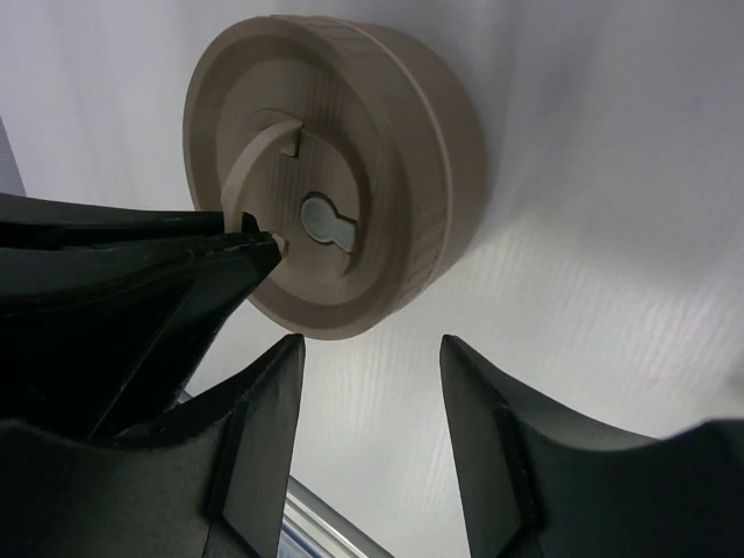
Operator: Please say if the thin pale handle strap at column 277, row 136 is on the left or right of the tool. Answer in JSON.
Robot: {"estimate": "left"}
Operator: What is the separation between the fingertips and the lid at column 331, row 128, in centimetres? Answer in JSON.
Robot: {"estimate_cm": 6.9}
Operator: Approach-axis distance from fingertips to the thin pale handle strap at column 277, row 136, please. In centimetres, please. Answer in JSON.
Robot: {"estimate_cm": 4.9}
